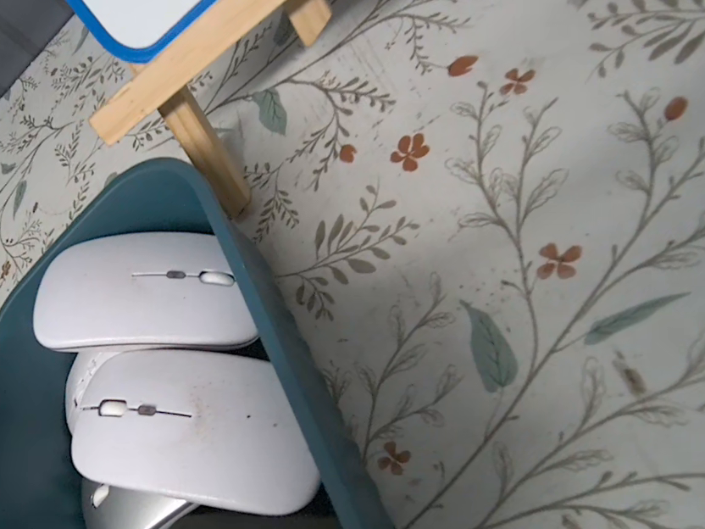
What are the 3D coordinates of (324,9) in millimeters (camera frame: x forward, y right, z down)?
(248, -15, -94)

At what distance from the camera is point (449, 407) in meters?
0.22

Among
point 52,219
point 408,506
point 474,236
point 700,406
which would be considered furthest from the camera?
point 52,219

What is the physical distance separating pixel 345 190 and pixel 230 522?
15.0 cm

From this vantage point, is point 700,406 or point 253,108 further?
point 253,108

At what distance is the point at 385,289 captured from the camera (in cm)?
25.1

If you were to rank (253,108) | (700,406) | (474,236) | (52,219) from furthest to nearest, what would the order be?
(52,219), (253,108), (474,236), (700,406)

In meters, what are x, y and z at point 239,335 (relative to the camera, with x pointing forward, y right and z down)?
(0.243, -0.051, 0.029)

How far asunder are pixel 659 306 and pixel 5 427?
0.925 feet

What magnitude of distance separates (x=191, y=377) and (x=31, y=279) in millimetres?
114

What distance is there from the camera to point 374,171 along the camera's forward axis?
0.907 ft

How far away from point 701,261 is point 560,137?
0.211 feet

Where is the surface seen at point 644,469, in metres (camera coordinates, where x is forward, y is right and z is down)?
(0.189, 0.084, 0.059)

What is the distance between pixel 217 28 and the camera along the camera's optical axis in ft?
0.74

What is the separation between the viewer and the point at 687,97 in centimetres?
22.9

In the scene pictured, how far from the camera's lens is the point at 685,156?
0.727ft

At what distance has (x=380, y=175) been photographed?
0.901 feet

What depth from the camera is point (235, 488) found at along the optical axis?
201mm

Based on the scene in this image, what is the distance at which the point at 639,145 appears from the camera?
229 mm

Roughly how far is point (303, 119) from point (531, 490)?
0.646 feet

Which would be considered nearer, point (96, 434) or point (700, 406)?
point (700, 406)

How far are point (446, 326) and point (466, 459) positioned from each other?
0.158 feet

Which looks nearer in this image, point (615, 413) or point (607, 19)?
point (615, 413)
